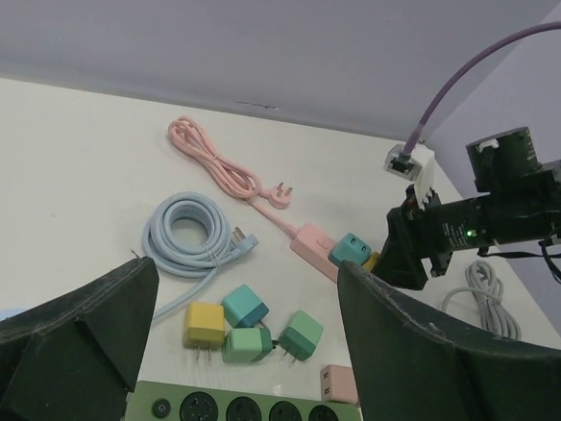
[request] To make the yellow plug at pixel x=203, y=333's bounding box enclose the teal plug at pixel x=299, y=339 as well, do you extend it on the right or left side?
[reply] right
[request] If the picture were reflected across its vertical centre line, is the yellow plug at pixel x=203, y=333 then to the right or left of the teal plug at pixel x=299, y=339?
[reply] right
